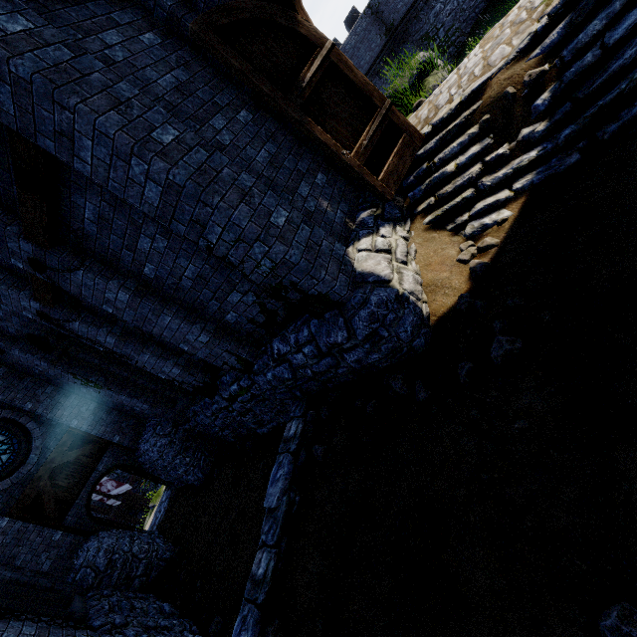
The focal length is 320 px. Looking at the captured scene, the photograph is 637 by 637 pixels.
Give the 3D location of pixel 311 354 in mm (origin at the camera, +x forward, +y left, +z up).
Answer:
(5020, 118, -573)

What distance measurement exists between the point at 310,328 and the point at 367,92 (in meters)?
3.78

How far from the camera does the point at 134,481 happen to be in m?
27.2

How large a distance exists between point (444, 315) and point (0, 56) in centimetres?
518

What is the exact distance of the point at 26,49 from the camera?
295 cm

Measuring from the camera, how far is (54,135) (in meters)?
3.30

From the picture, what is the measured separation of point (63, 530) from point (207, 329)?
393 inches

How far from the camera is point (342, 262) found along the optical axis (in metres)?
4.37

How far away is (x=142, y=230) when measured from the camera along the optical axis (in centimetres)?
449

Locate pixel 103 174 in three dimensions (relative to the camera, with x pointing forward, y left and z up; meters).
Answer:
(3.54, 2.40, 1.60)

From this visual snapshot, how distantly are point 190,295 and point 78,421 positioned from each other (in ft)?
32.0

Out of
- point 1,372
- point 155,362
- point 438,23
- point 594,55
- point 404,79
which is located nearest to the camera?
point 594,55

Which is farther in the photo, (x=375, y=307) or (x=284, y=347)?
(x=284, y=347)

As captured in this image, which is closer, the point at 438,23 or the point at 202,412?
the point at 202,412

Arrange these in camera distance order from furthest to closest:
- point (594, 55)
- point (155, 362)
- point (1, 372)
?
point (1, 372) → point (155, 362) → point (594, 55)

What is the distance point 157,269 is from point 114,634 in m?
6.06

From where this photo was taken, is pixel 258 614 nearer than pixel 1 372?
Yes

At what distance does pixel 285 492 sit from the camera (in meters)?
4.96

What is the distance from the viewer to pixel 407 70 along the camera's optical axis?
30.3 ft

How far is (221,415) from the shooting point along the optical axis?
8.70 meters

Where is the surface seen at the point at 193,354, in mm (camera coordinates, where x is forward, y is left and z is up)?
(7195, 2822, -821)

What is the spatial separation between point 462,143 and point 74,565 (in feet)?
50.1

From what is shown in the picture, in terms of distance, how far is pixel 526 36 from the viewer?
4438 mm
